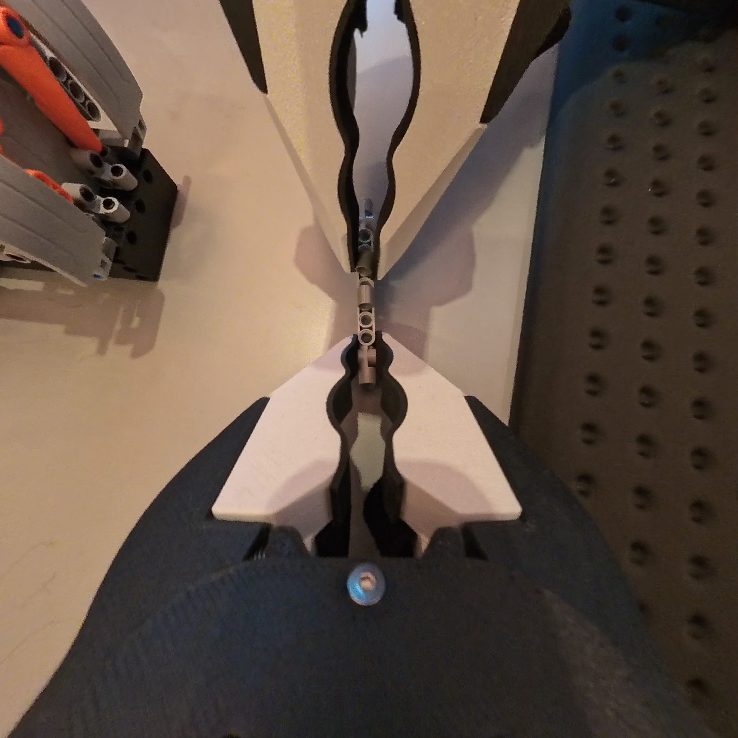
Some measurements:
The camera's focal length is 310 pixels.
So how much further back is pixel [286, 94] than pixel [406, 576], then? Tell me briefly.

37 millimetres.

which is deeper pixel [397, 47] or pixel [201, 374]
Tell me briefly.

Farther: pixel [397, 47]

Please tell me the depth of pixel [160, 188] as seen from the camera. Tell me briefly.

155 millimetres or so.

How much is the distance from pixel [201, 374] to pixel [193, 150]? Tell me briefly.

It comes to 129 millimetres.

Estimate the real-world distance between pixel [160, 188] and pixel [286, 94]. Tell me briefly.

107 millimetres

What's the distance to pixel [316, 267] from the camera position? Tell me briefly.

Estimated at 164 millimetres.

How far from the camera would you say pixel [193, 150] is? Tell me briefly.

Approximately 174 millimetres.

